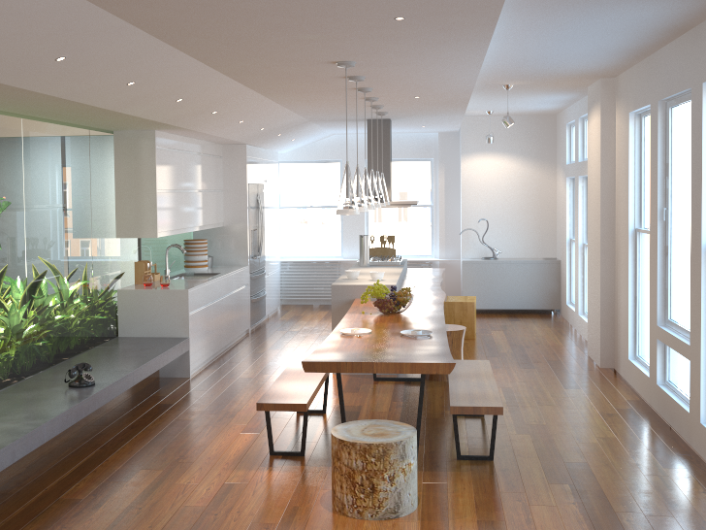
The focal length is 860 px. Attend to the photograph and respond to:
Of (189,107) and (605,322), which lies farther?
(605,322)

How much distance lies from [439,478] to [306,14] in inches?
109

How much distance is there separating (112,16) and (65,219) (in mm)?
3181

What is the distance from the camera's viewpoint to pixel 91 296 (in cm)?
735

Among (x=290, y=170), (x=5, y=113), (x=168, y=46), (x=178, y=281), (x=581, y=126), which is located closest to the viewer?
(x=168, y=46)

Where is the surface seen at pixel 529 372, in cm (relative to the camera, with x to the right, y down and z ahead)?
(162, 99, 802)

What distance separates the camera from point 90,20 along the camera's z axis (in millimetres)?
3925

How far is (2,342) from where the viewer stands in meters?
5.85

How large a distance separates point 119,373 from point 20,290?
93cm

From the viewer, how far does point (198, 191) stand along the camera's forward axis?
9231mm

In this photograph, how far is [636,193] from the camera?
291 inches

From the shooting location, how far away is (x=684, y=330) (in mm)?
6030

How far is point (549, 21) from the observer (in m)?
5.21

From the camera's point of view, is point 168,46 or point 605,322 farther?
point 605,322

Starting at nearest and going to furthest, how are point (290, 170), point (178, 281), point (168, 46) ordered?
point (168, 46) < point (178, 281) < point (290, 170)

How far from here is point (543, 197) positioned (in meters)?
11.9

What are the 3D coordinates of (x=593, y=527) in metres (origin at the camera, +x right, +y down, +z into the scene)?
(1.20, 1.31, 4.37)

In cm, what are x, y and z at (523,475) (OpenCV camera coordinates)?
(101, 124, 516)

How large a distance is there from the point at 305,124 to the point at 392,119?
41.5 inches

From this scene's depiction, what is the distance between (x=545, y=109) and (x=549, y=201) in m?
1.49

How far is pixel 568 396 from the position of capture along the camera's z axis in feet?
23.2

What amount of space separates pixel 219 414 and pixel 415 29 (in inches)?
136

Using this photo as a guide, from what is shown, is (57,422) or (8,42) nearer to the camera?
(8,42)
